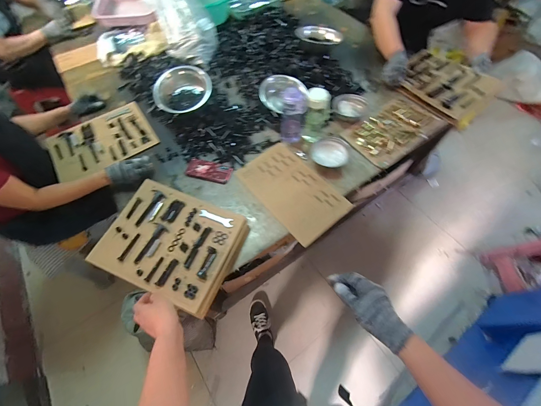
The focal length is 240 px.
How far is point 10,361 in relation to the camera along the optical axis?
3.771ft

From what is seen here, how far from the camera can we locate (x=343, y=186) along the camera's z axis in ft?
2.830

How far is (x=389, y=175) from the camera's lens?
145.3 cm

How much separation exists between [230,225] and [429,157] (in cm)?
152.3

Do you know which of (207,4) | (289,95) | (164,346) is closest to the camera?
(164,346)

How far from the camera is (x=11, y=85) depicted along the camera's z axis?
175.9 cm

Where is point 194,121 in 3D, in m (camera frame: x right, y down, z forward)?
(-0.324, -0.346, 1.019)

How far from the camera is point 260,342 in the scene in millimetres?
1173

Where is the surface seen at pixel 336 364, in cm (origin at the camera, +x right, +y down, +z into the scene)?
(34.5, 84.4, 124.9)

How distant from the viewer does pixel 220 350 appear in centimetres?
128.7

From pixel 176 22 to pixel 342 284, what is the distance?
148.9 centimetres

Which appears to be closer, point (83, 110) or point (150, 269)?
point (150, 269)

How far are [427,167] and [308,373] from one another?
1.492 metres

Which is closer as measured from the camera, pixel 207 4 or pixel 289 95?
pixel 289 95

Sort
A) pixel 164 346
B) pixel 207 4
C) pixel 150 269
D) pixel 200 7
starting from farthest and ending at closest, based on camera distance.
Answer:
pixel 207 4 → pixel 200 7 → pixel 150 269 → pixel 164 346

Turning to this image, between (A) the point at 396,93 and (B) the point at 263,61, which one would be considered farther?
(B) the point at 263,61

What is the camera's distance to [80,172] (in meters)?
0.956

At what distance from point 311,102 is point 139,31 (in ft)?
4.328

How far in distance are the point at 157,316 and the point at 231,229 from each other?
1.072ft

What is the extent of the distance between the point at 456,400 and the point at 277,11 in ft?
6.278

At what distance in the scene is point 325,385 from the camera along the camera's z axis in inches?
47.73

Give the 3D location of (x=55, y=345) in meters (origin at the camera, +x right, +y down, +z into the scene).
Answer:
(-1.179, 0.780, 1.305)

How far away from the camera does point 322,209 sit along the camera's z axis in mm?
825
